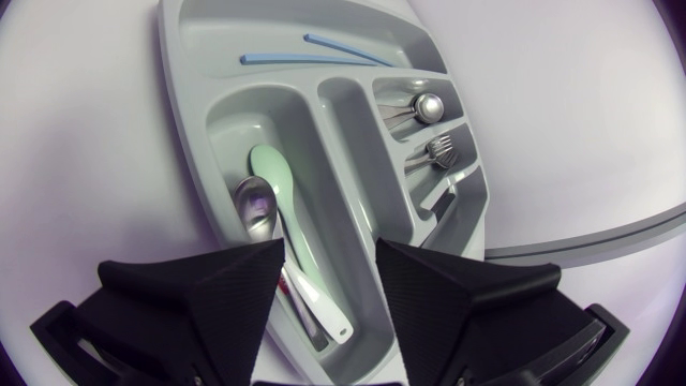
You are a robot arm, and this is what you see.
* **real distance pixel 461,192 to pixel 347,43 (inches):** 10.9
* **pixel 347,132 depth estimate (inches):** 6.9
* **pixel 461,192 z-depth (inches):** 13.8
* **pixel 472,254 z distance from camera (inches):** 15.7
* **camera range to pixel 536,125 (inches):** 18.2
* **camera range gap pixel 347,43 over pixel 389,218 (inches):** 2.5
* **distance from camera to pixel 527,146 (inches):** 19.8
